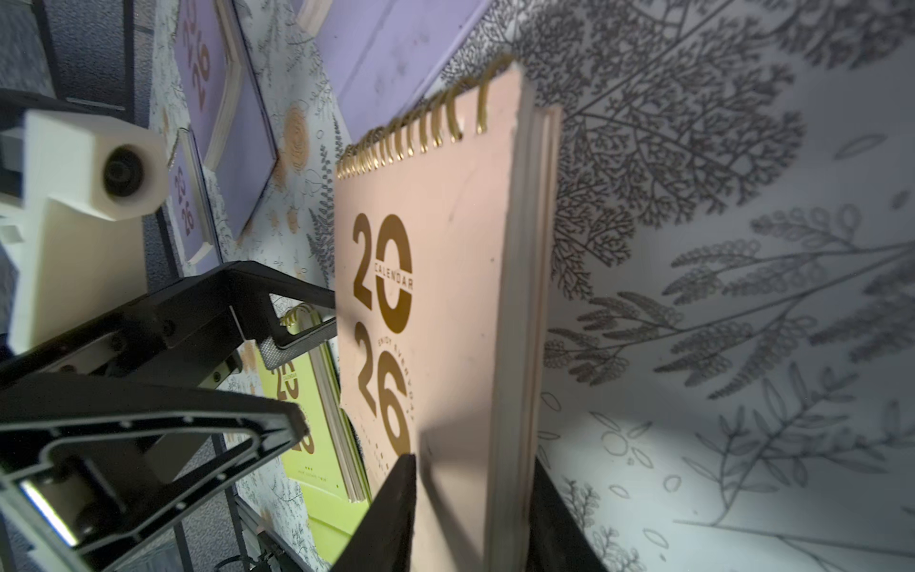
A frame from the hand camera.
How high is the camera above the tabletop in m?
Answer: The camera is 0.103m above the tabletop.
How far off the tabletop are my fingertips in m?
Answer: The tool tip's height over the tabletop is 0.042m.
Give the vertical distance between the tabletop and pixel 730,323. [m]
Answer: Pixel 730,323 is 0.000m above the tabletop.
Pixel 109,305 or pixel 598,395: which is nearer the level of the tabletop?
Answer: The one that's lower is pixel 598,395.
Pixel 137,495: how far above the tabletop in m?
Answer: Measured up from the tabletop, pixel 137,495 is at 0.108m.
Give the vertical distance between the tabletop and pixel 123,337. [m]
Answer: Relative to the tabletop, the height of pixel 123,337 is 0.103m.
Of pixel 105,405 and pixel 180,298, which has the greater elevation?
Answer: The one that's higher is pixel 105,405.
